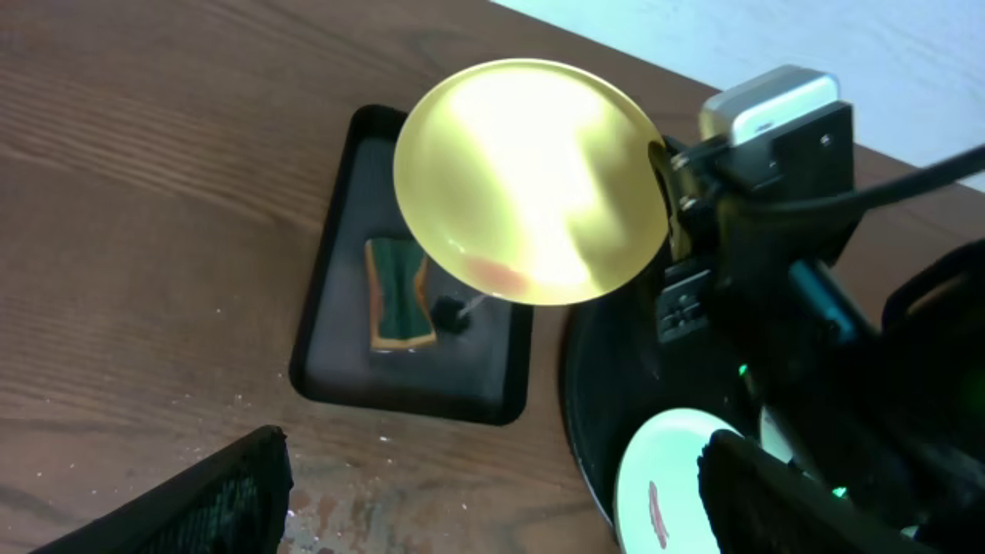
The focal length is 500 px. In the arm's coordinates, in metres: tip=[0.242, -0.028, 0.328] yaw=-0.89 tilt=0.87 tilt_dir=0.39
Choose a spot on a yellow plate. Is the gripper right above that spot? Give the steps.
Yellow plate: pixel (531, 202)
Spot straight below the gripper: (361, 464)
Offset right in the picture ≈ 0.083 m
Offset up in the picture ≈ 0.164 m
Picture right, in the arm's axes = (cos(yaw), sin(yaw)) = (cos(-0.89), sin(-0.89)) = (0.629, -0.777)
Picture up, in the arm's axes = (-sin(yaw), cos(yaw)) = (0.777, 0.629)
Move = offset right × picture right + offset up × picture up = 0.083 × (0.629, -0.777) + 0.164 × (0.777, 0.629) = (0.180, 0.039) m
New position = tip + move = (0.242, -0.028) + (0.180, 0.039) = (0.422, 0.011) m
Length of the move = √(0.180² + 0.039²) = 0.184 m
Lined up (within 0.02 m)? 0.184 ≥ 0.02, so no
